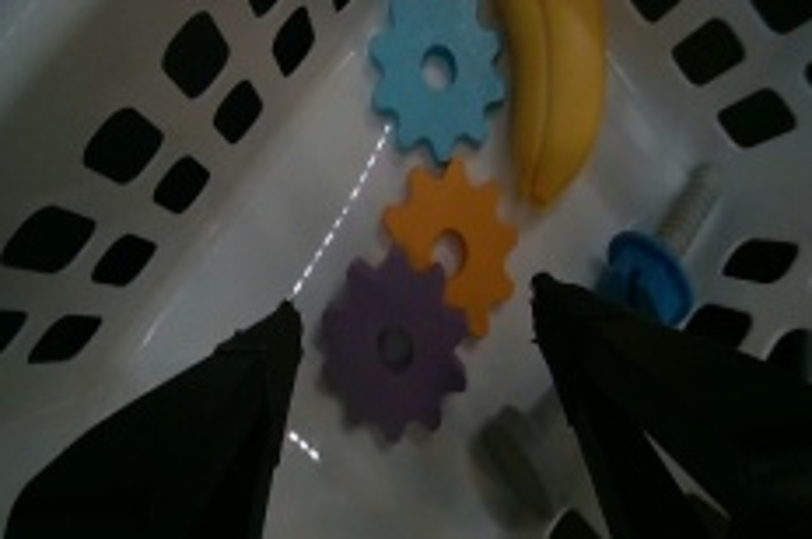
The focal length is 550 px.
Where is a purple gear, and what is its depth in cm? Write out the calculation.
Position in the image: (393, 337)
Edge pixels: (332, 349), (464, 339)
Size in the image = √((464 − 332)² + (349 − 339)²) = 132 px
Real size ≈ 4.7 cm
Depth = focal length × real size ÷ size in the image = 550 × 4.7 ÷ 132 = 19.6 cm
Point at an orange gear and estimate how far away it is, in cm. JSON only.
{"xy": [449, 204], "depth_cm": 20.6}
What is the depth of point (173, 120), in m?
0.150
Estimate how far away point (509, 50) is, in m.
0.219
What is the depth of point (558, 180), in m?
0.200
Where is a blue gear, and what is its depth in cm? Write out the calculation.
Position in the image: (425, 29)
Edge pixels: (379, 71), (495, 71)
Size in the image = 495 − 379 = 116 px
Real size ≈ 4.5 cm
Depth = focal length × real size ÷ size in the image = 550 × 4.5 ÷ 116 = 21.3 cm
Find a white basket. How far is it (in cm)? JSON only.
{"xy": [96, 302], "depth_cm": 17.0}
